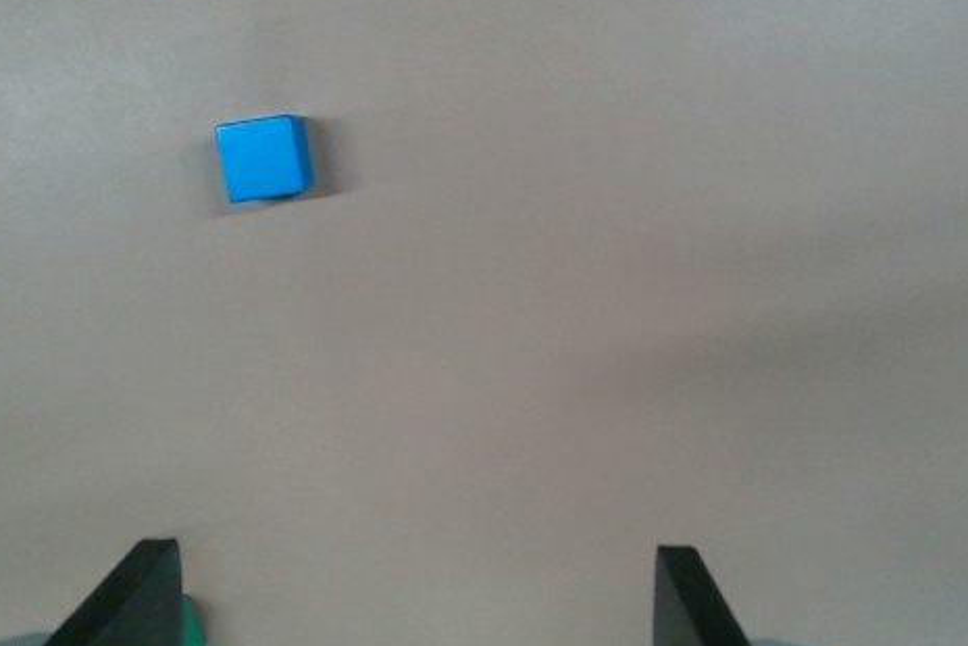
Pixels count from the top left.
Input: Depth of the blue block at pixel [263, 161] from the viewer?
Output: Approximately 0.506 m
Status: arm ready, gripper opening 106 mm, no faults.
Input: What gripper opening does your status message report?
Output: 106 mm
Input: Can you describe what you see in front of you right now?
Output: I see a plain grey-brown surface with a blue block on it toward the upper left. My two dark gripper fingers are at the bottom of the view, spread apart. A bit of something green pokes out from beside the left finger.
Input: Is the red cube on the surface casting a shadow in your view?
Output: The cube is blue, not red.
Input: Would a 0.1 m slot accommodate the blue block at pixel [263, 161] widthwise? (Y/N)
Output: Y
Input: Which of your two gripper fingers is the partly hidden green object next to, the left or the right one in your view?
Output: Left
